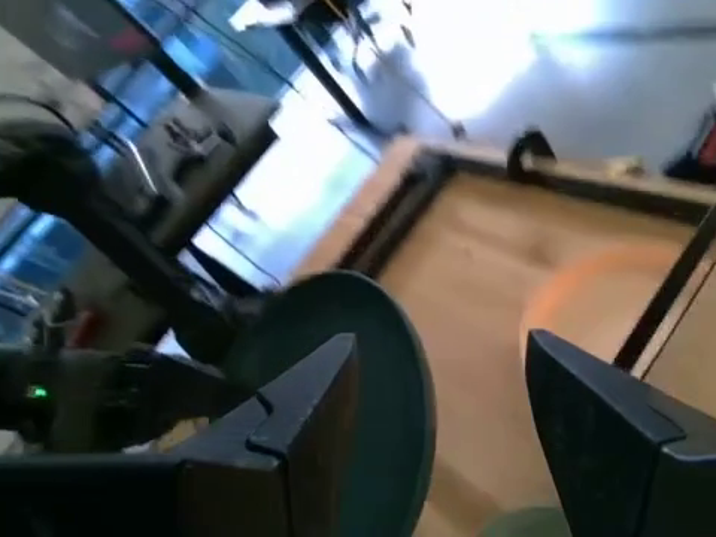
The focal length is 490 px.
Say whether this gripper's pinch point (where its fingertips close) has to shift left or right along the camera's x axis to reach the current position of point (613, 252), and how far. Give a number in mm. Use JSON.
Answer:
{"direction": "right", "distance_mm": 238}

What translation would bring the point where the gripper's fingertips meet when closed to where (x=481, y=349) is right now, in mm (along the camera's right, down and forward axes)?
(116, 70, 411)

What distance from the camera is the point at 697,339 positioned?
0.258m

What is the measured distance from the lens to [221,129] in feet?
3.148

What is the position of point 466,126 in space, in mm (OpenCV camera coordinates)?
(518, -677, 2264)

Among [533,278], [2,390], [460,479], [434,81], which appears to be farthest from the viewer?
[434,81]

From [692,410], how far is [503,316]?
0.473m

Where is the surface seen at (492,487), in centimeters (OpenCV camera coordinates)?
(12.4, 20.0, 43.2)

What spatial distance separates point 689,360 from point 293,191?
255.8 cm

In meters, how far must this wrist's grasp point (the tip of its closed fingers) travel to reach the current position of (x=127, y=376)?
0.287

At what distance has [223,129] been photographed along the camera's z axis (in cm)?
95.6

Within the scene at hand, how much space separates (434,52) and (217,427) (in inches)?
123.23

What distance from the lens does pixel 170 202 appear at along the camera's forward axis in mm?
912

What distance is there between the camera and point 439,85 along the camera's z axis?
261.6 centimetres

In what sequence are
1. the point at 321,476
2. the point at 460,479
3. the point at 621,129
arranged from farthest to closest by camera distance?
1. the point at 621,129
2. the point at 460,479
3. the point at 321,476

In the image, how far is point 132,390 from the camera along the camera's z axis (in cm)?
32.9

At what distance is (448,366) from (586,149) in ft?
4.961

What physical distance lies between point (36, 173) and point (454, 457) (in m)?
0.499

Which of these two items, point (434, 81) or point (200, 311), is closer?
point (200, 311)

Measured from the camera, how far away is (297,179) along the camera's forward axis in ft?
9.044

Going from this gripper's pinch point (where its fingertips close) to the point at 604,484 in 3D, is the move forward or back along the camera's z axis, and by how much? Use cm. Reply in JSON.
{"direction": "back", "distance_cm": 3.8}

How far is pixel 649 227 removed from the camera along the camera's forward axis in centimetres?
47.0

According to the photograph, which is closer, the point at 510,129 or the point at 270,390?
the point at 270,390

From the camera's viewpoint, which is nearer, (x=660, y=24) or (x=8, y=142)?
(x=8, y=142)

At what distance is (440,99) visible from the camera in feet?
8.291

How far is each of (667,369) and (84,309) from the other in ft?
3.530

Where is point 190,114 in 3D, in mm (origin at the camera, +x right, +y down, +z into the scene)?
(-361, -336, 1080)
